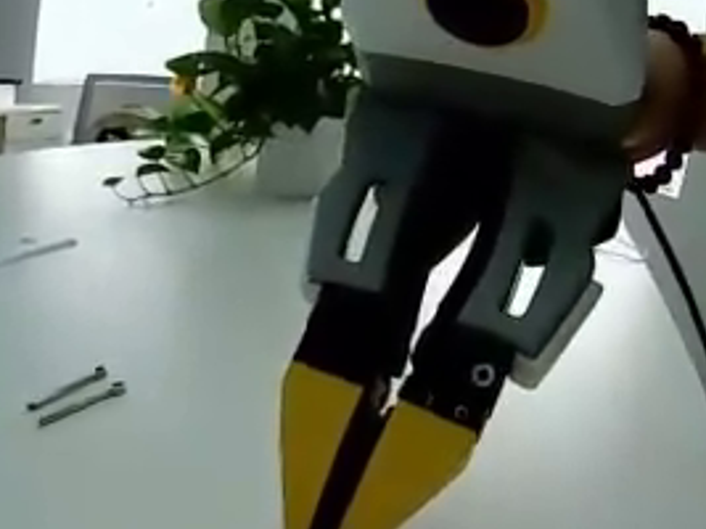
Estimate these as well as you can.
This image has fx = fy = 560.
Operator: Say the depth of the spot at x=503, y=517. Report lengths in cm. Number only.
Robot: 22.9
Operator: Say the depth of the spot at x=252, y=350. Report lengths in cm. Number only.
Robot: 33.6
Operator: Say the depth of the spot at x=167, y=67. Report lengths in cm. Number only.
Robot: 78.4
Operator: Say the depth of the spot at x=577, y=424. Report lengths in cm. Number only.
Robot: 33.0
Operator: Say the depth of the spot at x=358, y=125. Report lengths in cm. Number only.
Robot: 15.8
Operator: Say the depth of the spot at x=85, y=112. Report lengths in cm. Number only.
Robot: 187.9
